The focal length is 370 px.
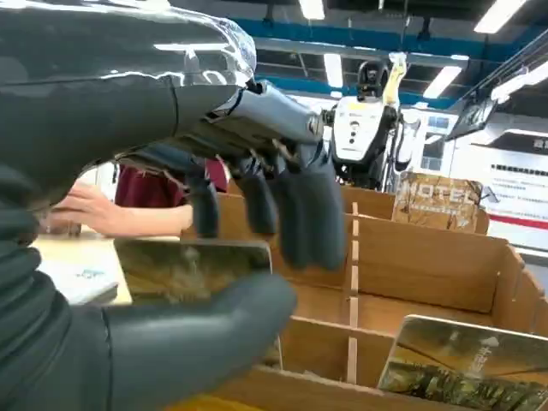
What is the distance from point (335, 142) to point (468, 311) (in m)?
1.86

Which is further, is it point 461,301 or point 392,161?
point 392,161

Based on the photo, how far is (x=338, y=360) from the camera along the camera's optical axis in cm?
13.1

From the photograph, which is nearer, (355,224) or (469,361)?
(469,361)

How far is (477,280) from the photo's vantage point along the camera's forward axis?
195mm

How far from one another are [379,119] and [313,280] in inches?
69.53

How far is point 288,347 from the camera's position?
134mm

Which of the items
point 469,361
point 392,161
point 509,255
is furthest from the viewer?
point 392,161

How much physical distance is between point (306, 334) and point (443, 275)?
0.11 m

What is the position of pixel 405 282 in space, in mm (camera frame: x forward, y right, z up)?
(203, 74, -44)

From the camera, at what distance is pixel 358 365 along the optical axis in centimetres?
12.8

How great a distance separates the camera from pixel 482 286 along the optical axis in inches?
7.69

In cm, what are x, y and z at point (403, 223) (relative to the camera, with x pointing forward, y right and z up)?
(20.2, 7.3, -1.0)

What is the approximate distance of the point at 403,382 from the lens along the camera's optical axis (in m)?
0.11

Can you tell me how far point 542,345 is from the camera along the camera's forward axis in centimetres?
8.9

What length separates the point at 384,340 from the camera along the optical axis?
12.6cm
